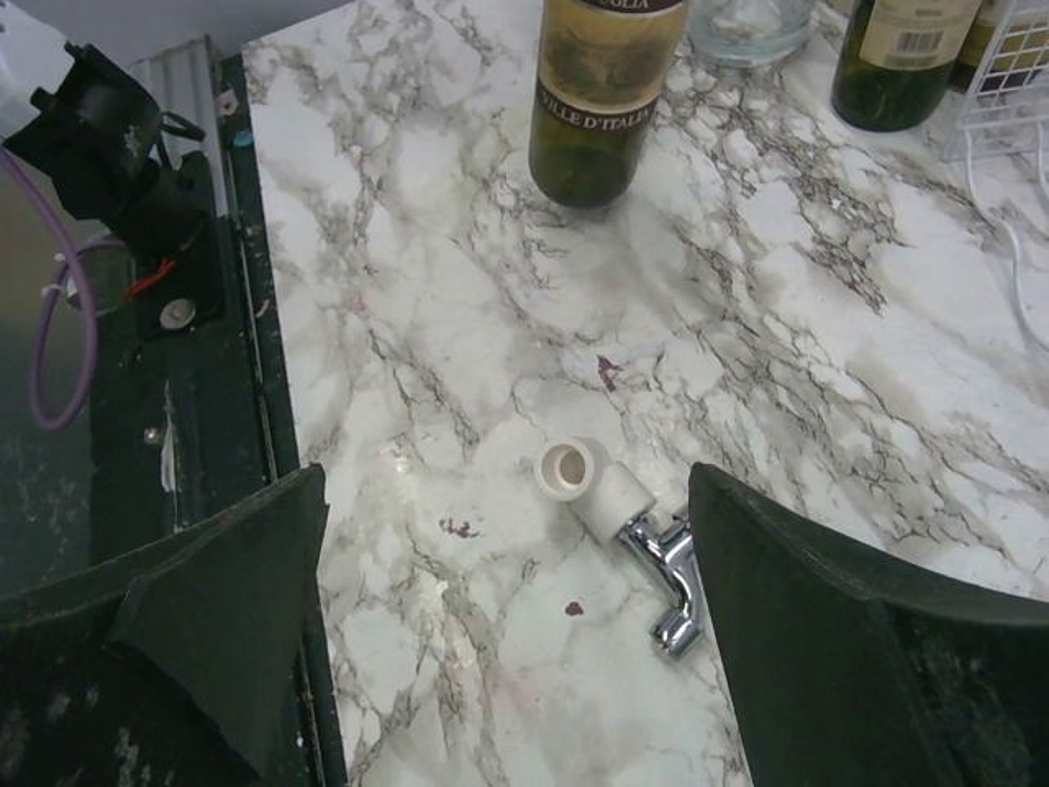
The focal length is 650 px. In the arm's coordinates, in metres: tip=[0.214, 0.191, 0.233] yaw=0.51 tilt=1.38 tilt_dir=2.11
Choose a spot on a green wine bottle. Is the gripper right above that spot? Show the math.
Green wine bottle: at (607, 50)
Where the gripper would land: (587, 634)
Error right in the picture ≈ 0.038 m
Error up in the picture ≈ 0.255 m
Picture right, in the arm's axes = (cos(yaw), sin(yaw)) = (cos(0.51), sin(0.51)) = (0.873, 0.488)
Picture up, in the arm's axes = (-sin(yaw), cos(yaw)) = (-0.488, 0.873)
Move = error right · picture right + error up · picture up = 0.038 · (0.873, 0.488) + 0.255 · (-0.488, 0.873) = (-0.091, 0.241) m
Target = tip + move = (0.214, 0.191) + (-0.091, 0.241) = (0.123, 0.432) m
Distance to move = √((-0.091)² + 0.241²) = 0.258 m
Lined up (within 0.02 m)? 0.258 ≥ 0.02, so no
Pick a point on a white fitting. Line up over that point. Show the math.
White fitting: at (577, 474)
Where the gripper would land: (587, 634)
Error right in the picture ≈ 0.003 m
Error up in the picture ≈ 0.073 m
Picture right, in the arm's axes = (cos(yaw), sin(yaw)) = (cos(0.51), sin(0.51)) = (0.873, 0.488)
Picture up, in the arm's axes = (-sin(yaw), cos(yaw)) = (-0.488, 0.873)
Move = error right · picture right + error up · picture up = 0.003 · (0.873, 0.488) + 0.073 · (-0.488, 0.873) = (-0.033, 0.065) m
Target = tip + move = (0.214, 0.191) + (-0.033, 0.065) = (0.181, 0.256) m
Distance to move = √((-0.033)² + 0.065²) = 0.073 m
Lined up before the move (within 0.02 m)? 0.073 ≥ 0.02, so no
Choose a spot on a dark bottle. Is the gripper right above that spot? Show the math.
Dark bottle: at (902, 48)
Where the gripper would land: (587, 634)
Error right in the picture ≈ 0.224 m
Error up in the picture ≈ 0.326 m
Picture right, in the arm's axes = (cos(yaw), sin(yaw)) = (cos(0.51), sin(0.51)) = (0.873, 0.488)
Picture up, in the arm's axes = (-sin(yaw), cos(yaw)) = (-0.488, 0.873)
Move = error right · picture right + error up · picture up = 0.224 · (0.873, 0.488) + 0.326 · (-0.488, 0.873) = (0.036, 0.394) m
Target = tip + move = (0.214, 0.191) + (0.036, 0.394) = (0.250, 0.585) m
Distance to move = √(0.036² + 0.394²) = 0.396 m
Lined up (within 0.02 m)? 0.396 ≥ 0.02, so no
